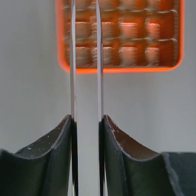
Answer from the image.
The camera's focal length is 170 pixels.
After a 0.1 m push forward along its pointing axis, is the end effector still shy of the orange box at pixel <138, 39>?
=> Yes
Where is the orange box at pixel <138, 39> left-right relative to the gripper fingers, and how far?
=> 0.085 m right, more or less.
